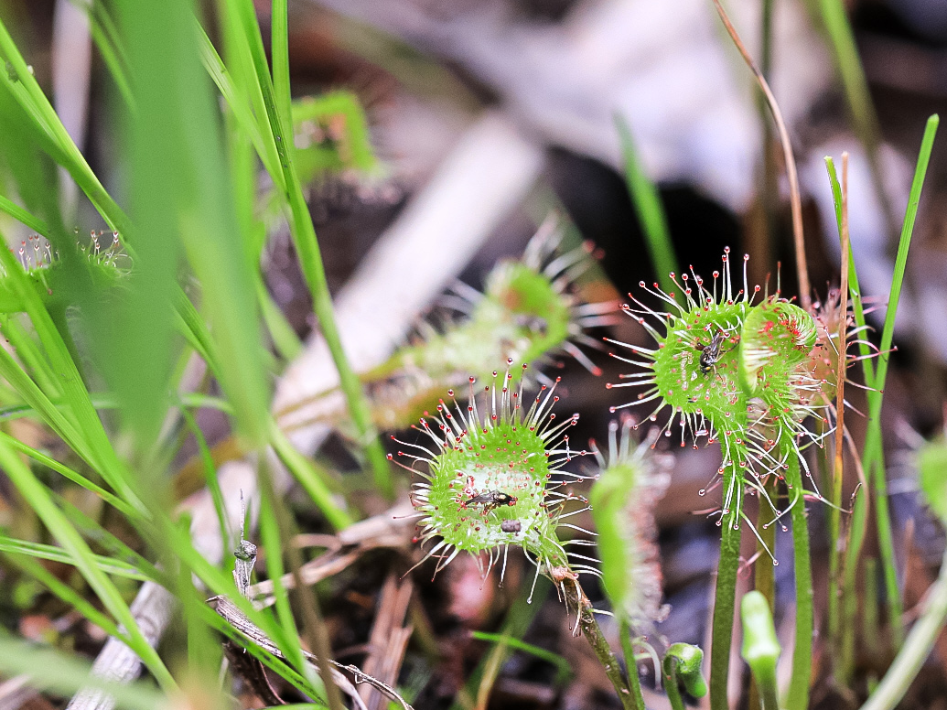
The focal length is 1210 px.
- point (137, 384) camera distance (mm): 47
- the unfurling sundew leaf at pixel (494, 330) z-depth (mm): 100
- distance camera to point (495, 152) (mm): 138
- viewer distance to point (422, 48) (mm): 146
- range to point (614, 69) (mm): 148
